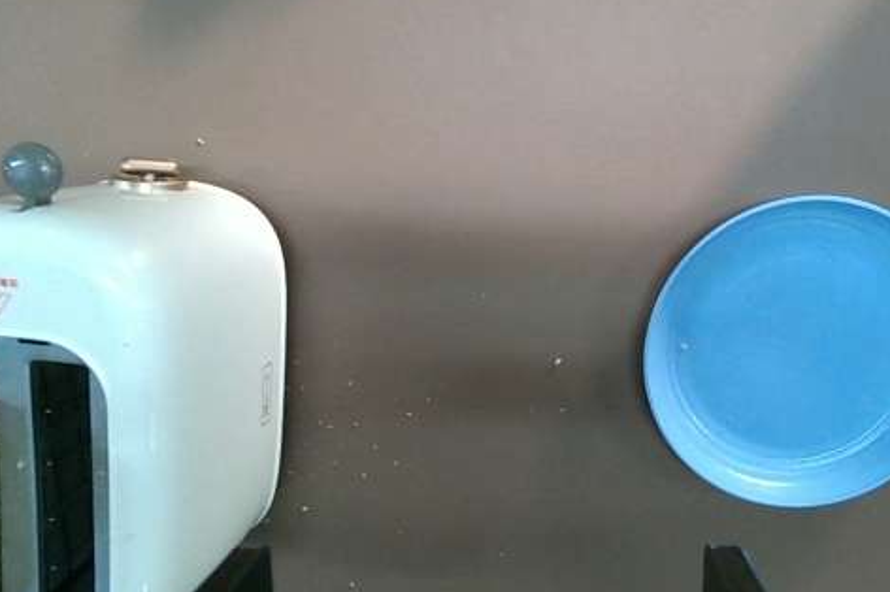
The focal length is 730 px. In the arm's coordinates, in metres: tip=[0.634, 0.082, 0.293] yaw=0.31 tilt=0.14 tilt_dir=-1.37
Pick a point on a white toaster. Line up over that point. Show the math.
White toaster: at (136, 393)
Going straight down, the gripper lands at: (526, 274)
Error right in the image: about -0.159 m
Error up in the image: about -0.012 m
Image right, in the arm's axes = (cos(yaw), sin(yaw)) = (cos(0.31), sin(0.31)) = (0.952, 0.305)
Image up, in the arm's axes = (-sin(yaw), cos(yaw)) = (-0.305, 0.952)
Move = error right * image right + error up * image up = -0.159 * (0.952, 0.305) + (-0.012) * (-0.305, 0.952) = (-0.148, -0.060) m
New position = tip + move = (0.634, 0.082) + (-0.148, -0.060) = (0.486, 0.022) m
Length of the move = sqrt((-0.148)^2 + (-0.060)^2) = 0.160 m
Lined up already (within 0.02 m)? 0.160 >= 0.02, so no
